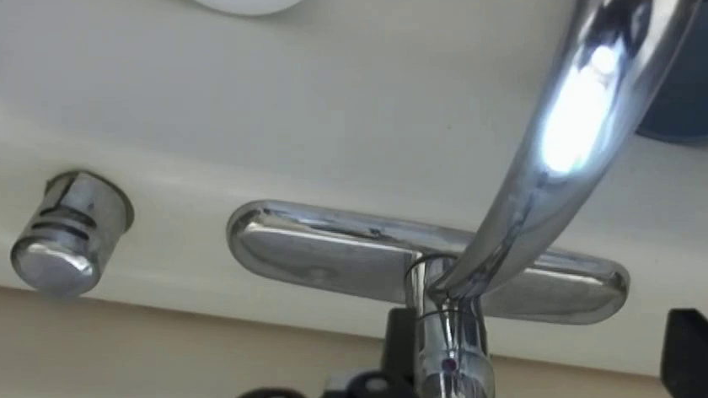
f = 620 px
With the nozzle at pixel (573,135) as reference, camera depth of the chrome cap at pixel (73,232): farther.
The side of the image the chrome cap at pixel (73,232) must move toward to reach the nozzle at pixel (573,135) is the right.
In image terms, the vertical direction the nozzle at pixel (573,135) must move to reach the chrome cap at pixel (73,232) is down.
